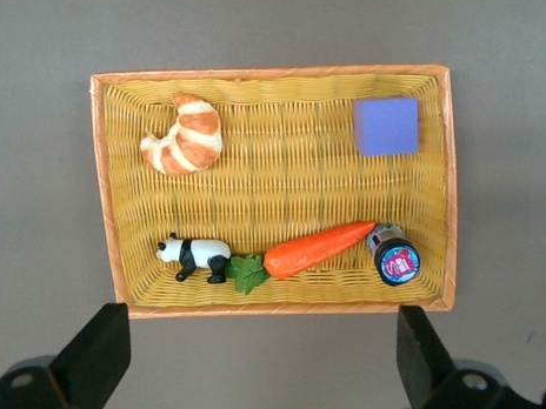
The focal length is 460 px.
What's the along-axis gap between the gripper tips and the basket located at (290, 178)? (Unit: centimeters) 40.5 centimeters
